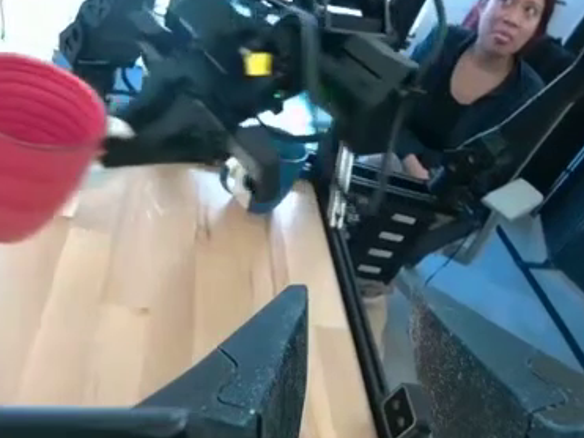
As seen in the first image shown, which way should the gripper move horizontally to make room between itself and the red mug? right
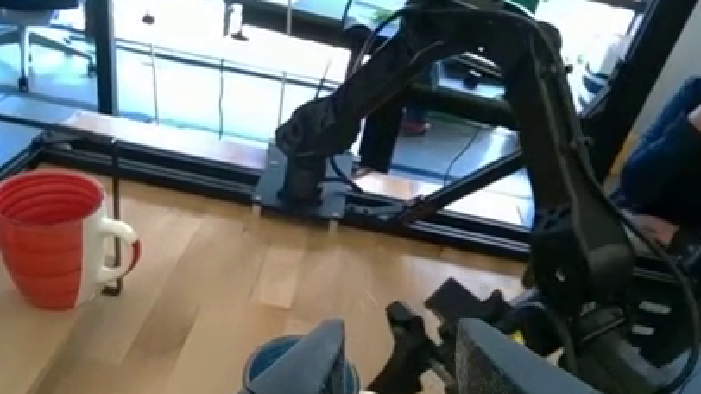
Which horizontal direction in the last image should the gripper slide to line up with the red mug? left
